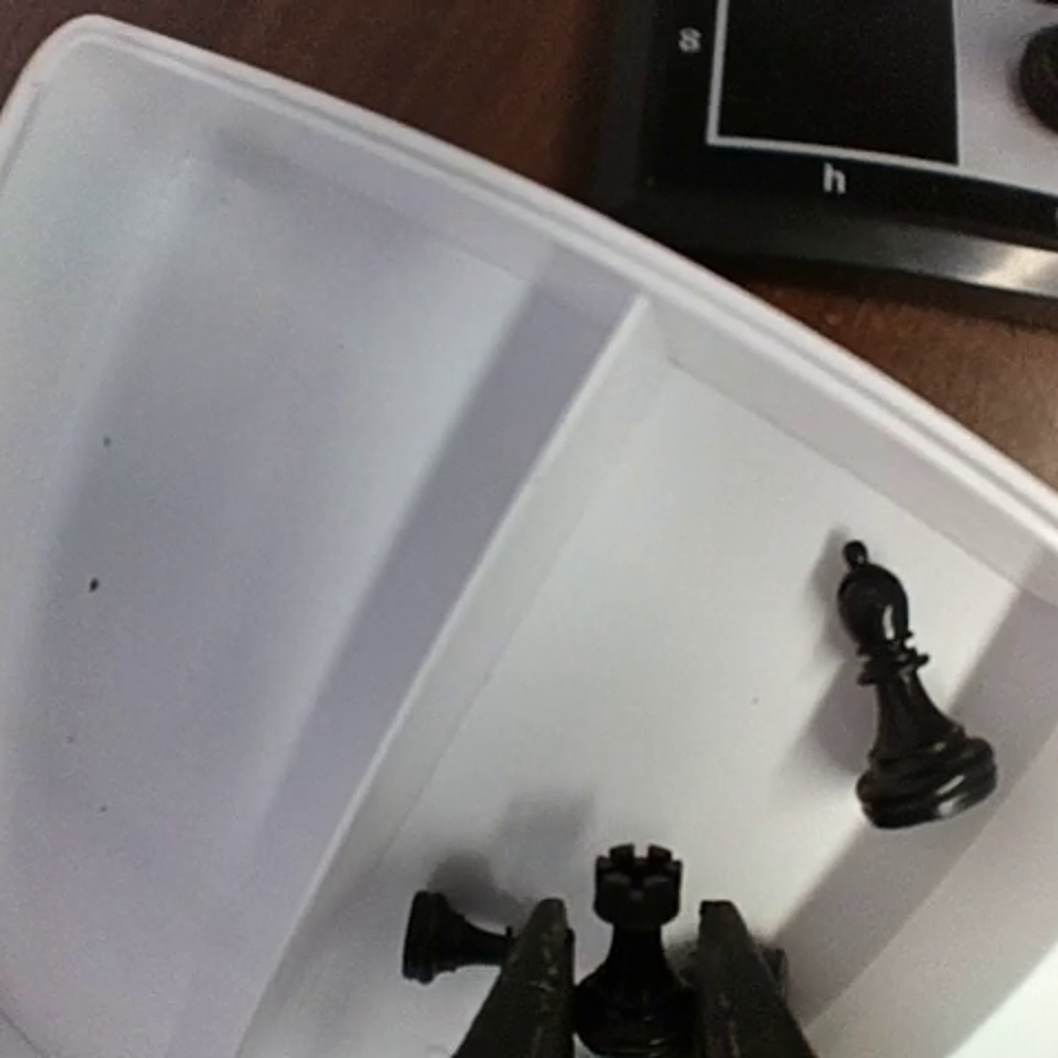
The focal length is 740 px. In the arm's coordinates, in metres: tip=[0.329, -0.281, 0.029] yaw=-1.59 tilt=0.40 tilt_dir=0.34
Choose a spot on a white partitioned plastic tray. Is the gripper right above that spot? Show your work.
White partitioned plastic tray: at (375, 519)
Where the gripper would land: (636, 936)
Gap right in the image ≈ -0.042 m
Gap up in the image ≈ 0.057 m
Image right, in the arm's axes = (cos(yaw), sin(yaw)) = (cos(-1.59), sin(-1.59)) = (-0.019, -1.000)
Image up, in the arm's axes = (-sin(yaw), cos(yaw)) = (1.000, -0.019)
Move = gap right × image right + gap up × image up = -0.042 × (-0.019, -1.000) + 0.057 × (1.000, -0.019) = (0.058, 0.041) m
New position = tip + move = (0.329, -0.281) + (0.058, 0.041) = (0.387, -0.240) m
Distance to move = √(0.058² + 0.041²) = 0.071 m
Lined up (within 0.02 m)? 0.071 ≥ 0.02, so no
